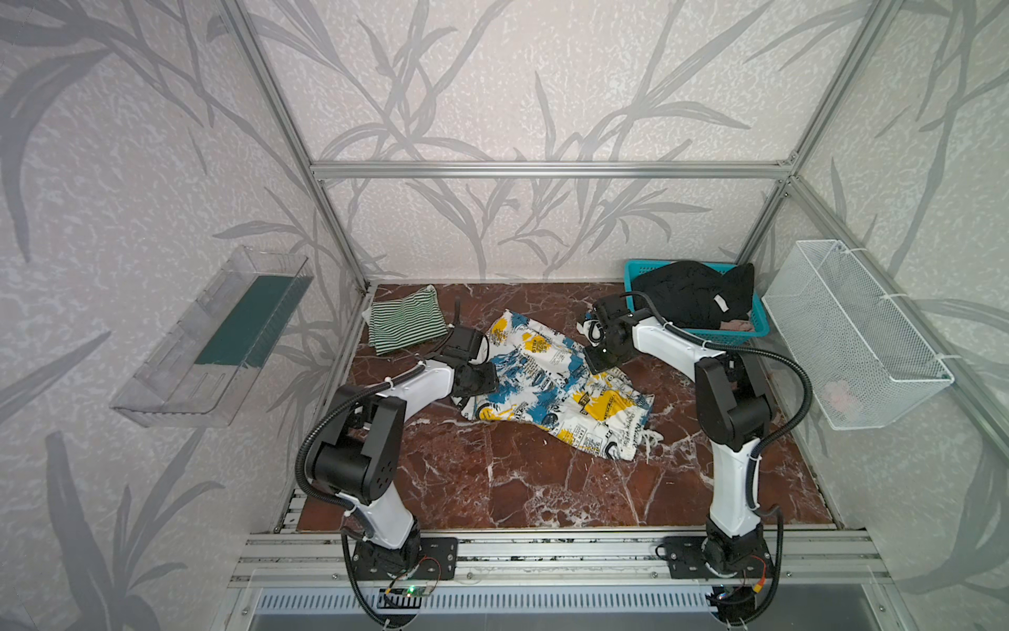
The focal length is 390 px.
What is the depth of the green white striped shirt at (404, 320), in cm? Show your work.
True size ≈ 20.3 cm
Edge pixels: (369, 332), (439, 309)
Size in the image = √((439 − 369)² + (332 − 309)²) = 74 px
Distance from the camera = focal length × true size ÷ size in the image = 390 × 20.3 ÷ 74 = 107.0 cm
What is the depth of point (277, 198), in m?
0.877
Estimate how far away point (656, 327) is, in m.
0.697
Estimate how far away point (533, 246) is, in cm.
118.7
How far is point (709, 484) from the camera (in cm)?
84.8
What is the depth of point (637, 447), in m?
0.865
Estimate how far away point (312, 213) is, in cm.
101.5
